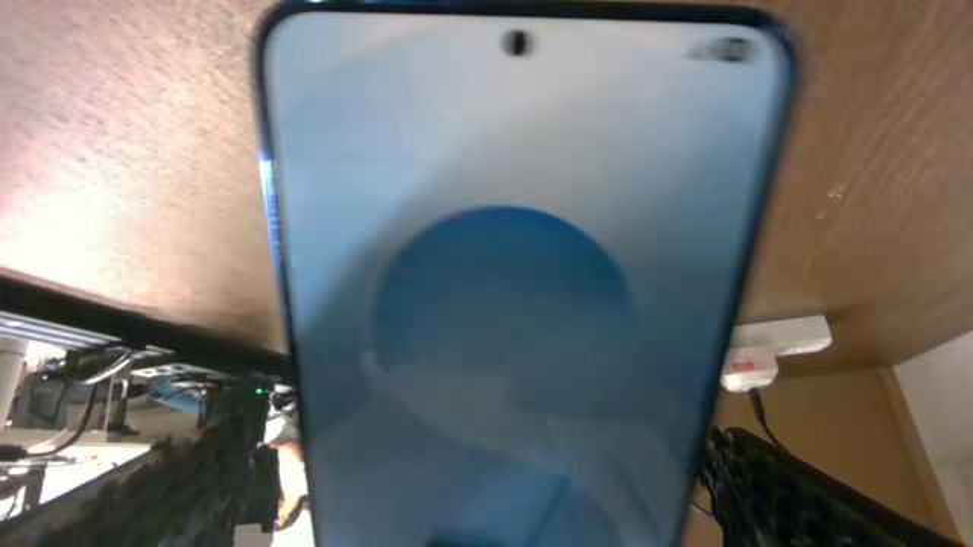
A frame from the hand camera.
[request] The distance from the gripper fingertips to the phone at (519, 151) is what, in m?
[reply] 0.058
